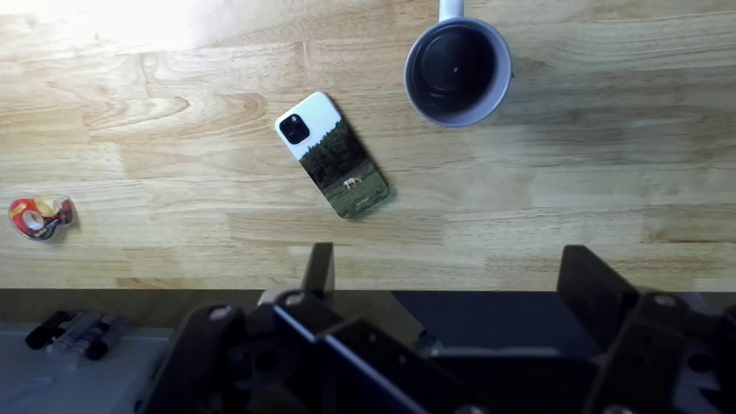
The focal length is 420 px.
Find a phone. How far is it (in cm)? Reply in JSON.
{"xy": [315, 133], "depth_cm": 49.0}
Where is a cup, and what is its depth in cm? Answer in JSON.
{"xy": [458, 61], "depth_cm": 44.0}
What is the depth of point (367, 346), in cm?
8.9
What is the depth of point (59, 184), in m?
0.569
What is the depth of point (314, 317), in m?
0.108
